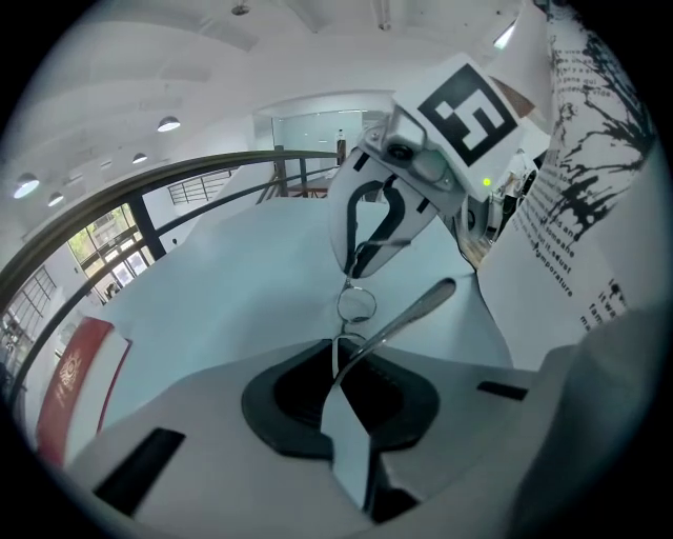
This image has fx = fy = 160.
Prompt: How far off is the surface at (291, 130) from whoever took this picture?
Response: 152.8 in

Prompt: What's the depth of the surface at (353, 173) in this frame?
Response: 4.8 in

Prompt: From where this photo was taken, how far away is the surface at (281, 221)?
Response: 19.4 in

Prompt: From the camera, how far is the surface at (403, 293)?
Response: 9.2 in

Prompt: Depth reading at the surface at (276, 153)?
Response: 39.3 in

Prompt: please estimate depth for the surface at (219, 239)
Response: 16.0 in

